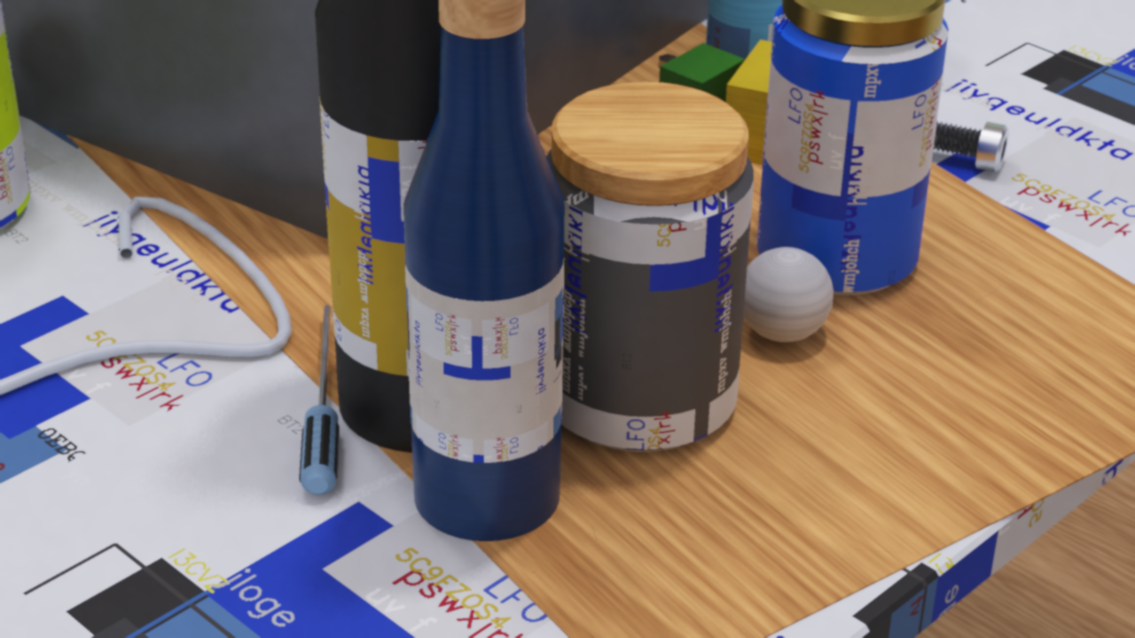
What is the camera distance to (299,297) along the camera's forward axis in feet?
3.13

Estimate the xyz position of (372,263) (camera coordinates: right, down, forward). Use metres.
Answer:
(-0.077, -0.022, 0.810)

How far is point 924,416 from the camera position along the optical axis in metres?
0.89

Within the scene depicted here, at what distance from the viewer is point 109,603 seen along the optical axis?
0.78 meters

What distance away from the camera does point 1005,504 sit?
837 millimetres

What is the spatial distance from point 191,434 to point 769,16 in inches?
16.44

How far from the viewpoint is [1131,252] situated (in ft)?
3.28

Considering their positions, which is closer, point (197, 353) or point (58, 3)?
point (197, 353)

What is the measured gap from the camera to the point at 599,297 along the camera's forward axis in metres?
0.82

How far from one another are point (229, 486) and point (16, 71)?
0.35 meters

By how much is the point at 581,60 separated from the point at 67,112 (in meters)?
0.27

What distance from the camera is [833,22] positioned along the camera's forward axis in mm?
885

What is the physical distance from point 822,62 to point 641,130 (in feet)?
0.40

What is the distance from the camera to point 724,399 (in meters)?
0.86

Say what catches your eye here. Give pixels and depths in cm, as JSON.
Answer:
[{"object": "bottle", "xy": [484, 291], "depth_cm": 74.6}, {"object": "jar", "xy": [652, 262], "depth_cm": 80.1}]

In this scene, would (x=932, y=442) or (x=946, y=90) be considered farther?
(x=946, y=90)

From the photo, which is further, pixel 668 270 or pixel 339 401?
pixel 339 401

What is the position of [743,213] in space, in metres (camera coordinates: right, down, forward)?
(0.070, -0.042, 0.815)
